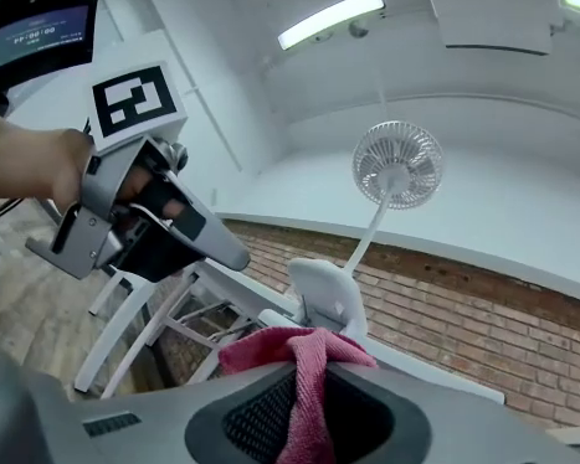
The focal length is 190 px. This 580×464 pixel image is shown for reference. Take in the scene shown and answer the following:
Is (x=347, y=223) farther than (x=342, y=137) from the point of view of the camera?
No

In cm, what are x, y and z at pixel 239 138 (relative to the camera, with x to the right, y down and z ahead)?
(-71.6, -132.4, 257.3)

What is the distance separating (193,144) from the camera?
219.6 cm

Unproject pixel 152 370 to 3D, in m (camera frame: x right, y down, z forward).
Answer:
(-0.996, 0.889, 0.925)

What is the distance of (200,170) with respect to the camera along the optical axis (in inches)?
90.68

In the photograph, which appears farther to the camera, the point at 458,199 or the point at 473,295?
the point at 458,199

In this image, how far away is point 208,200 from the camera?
2.419m

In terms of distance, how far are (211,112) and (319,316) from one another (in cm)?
287.9

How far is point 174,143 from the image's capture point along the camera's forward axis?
0.535 feet

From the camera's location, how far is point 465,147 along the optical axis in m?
1.379

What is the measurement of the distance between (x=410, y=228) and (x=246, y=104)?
9.127 ft

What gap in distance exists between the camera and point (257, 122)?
2.707 m

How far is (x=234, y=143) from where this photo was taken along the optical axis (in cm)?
253.8

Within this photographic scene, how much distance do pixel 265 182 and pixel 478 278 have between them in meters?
2.287

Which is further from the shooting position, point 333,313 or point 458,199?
point 458,199

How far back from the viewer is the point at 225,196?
8.369 ft

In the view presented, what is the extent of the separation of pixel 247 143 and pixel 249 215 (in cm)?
140.9
